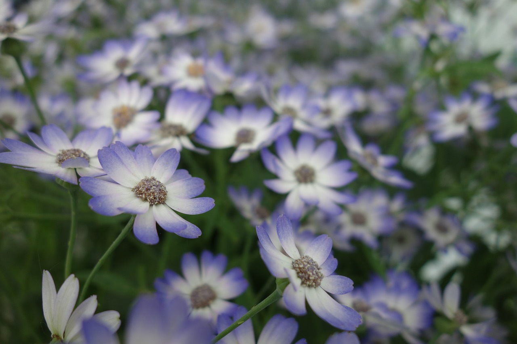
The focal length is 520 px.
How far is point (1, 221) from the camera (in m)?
0.254
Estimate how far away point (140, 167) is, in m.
0.197
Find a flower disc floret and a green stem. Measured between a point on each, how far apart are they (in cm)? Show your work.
Flower disc floret: pixel (151, 191), depth ≈ 19.1 cm
Green stem: pixel (72, 231), depth ≈ 18.8 cm
Gap in the image plane ≈ 3.1 cm
Depth gap = 19.1 - 18.8 = 0.3 cm
Distance = √(gap in the image plane² + depth gap²) = √(3.1² + 0.3²) = 3.1 cm
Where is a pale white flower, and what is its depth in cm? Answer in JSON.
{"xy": [66, 313], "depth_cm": 16.9}
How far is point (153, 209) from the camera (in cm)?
18.9
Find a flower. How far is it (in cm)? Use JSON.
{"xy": [147, 190], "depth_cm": 19.1}
